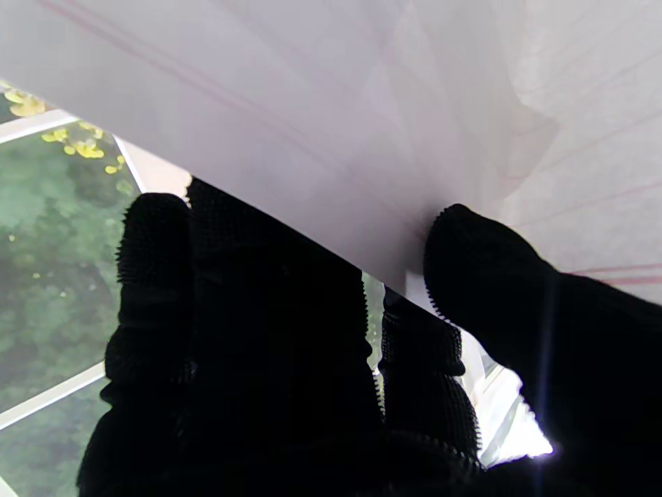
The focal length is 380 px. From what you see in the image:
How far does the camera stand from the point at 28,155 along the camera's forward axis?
27.9 centimetres

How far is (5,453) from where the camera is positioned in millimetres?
305

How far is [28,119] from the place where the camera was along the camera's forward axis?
0.910 ft

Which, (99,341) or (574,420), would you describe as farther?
(99,341)

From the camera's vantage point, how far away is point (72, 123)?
11.53 inches

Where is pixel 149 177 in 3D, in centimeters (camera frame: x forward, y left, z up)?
(33.6, 16.9, 6.7)

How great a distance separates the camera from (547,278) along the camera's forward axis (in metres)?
0.071

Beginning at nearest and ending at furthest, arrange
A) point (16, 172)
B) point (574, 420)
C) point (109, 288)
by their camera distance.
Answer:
point (574, 420) → point (16, 172) → point (109, 288)

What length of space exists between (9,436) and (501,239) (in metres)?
0.421

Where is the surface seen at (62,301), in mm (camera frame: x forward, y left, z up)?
(304, 231, -45)

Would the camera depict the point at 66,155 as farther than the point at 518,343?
Yes

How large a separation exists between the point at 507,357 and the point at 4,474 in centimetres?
43.9

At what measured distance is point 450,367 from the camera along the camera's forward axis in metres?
0.108

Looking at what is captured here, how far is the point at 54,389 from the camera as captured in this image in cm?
31.3

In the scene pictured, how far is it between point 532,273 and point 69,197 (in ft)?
1.130

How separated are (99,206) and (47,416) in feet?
0.638

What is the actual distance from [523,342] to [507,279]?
11 millimetres

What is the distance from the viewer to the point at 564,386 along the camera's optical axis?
6.3 centimetres

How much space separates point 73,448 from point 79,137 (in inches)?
11.16

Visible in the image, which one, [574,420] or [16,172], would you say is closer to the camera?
[574,420]

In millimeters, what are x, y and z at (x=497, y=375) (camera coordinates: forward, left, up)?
(659, -276, -212)

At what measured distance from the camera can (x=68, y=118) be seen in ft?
0.956

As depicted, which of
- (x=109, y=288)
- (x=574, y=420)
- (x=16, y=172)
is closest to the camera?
(x=574, y=420)
